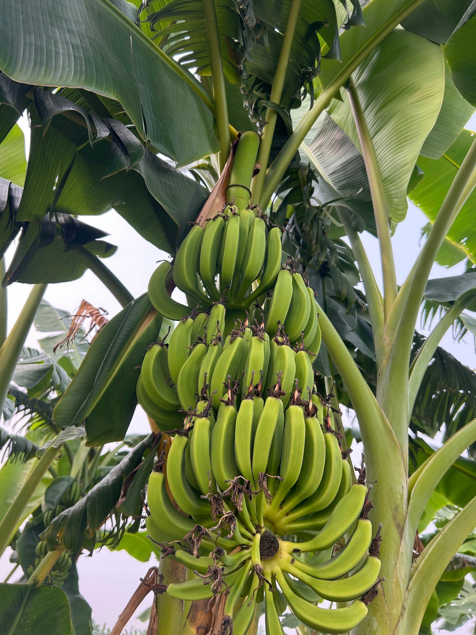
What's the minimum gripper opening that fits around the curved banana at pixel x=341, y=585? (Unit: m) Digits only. 0.04
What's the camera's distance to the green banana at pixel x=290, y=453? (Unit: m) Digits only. 1.23
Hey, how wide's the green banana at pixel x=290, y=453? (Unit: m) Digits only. 0.04
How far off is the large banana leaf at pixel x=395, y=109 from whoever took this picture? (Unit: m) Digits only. 2.03
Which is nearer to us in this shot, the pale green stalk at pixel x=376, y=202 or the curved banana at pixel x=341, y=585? curved banana
